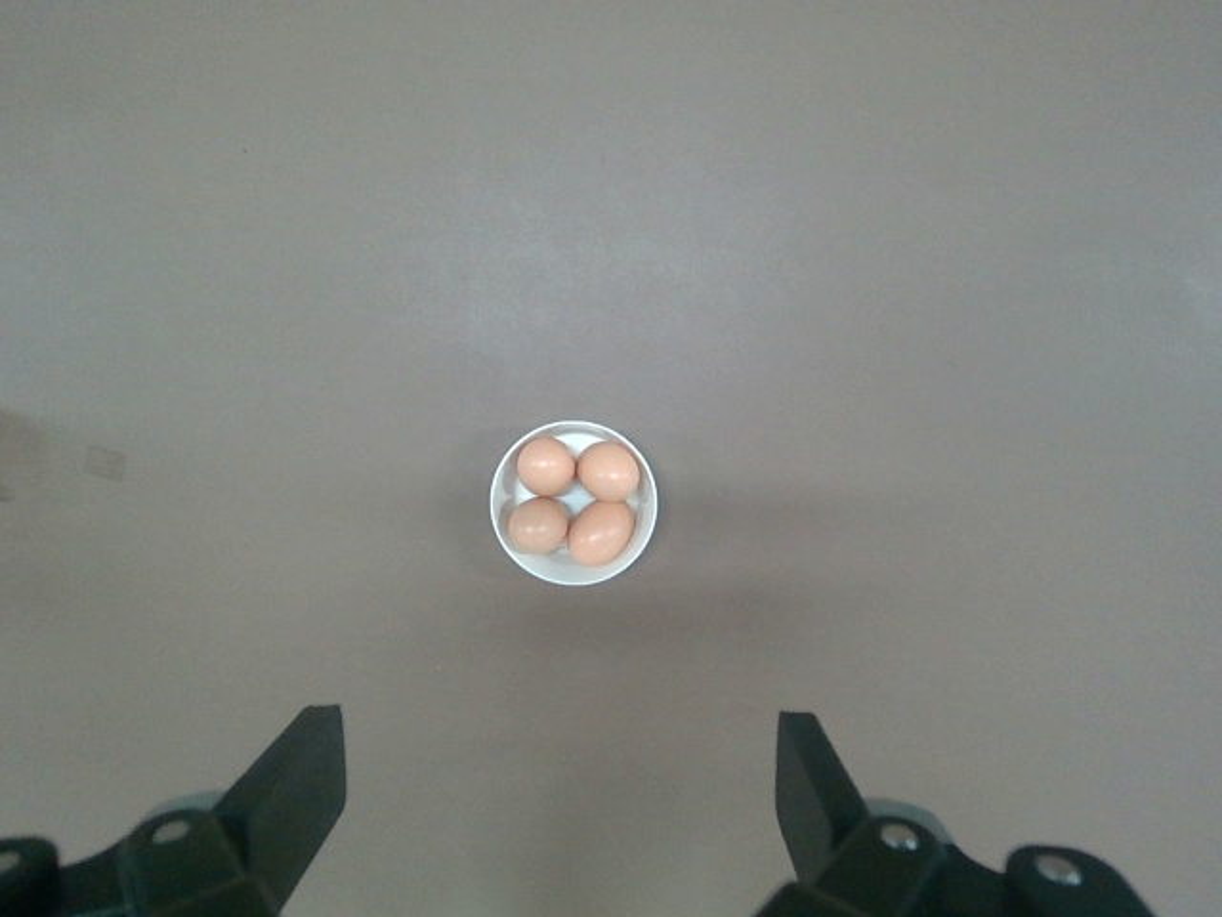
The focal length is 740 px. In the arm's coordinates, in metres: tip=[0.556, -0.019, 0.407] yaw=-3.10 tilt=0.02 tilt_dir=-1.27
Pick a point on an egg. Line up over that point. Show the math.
Egg: at (600, 533)
Spot straight below the gripper: (598, 495)
Error right in the image ≈ 0.001 m
Error up in the image ≈ -0.027 m
Image right, in the arm's axes = (cos(yaw), sin(yaw)) = (cos(-3.10), sin(-3.10)) = (-0.999, -0.042)
Image up, in the arm's axes = (-sin(yaw), cos(yaw)) = (0.042, -0.999)
Move = error right × image right + error up × image up = 0.001 × (-0.999, -0.042) + (-0.027) × (0.042, -0.999) = (-0.002, 0.027) m
Goal = tip + move = (0.556, -0.019) + (-0.002, 0.027) = (0.554, 0.008) m
Distance to move = √((-0.002)² + 0.027²) = 0.027 m
Lined up already (within 0.02 m)? 0.027 ≥ 0.02, so no
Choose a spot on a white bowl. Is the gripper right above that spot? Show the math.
White bowl: at (558, 568)
Spot straight below the gripper: (598, 495)
Error right in the image ≈ -0.030 m
Error up in the image ≈ -0.054 m
Image right, in the arm's axes = (cos(yaw), sin(yaw)) = (cos(-3.10), sin(-3.10)) = (-0.999, -0.042)
Image up, in the arm's axes = (-sin(yaw), cos(yaw)) = (0.042, -0.999)
Move = error right × image right + error up × image up = -0.030 × (-0.999, -0.042) + (-0.054) × (0.042, -0.999) = (0.028, 0.055) m
Goal = tip + move = (0.556, -0.019) + (0.028, 0.055) = (0.584, 0.036) m
Distance to move = √(0.028² + 0.055²) = 0.062 m
Lined up (within 0.02 m)? 0.062 ≥ 0.02, so no
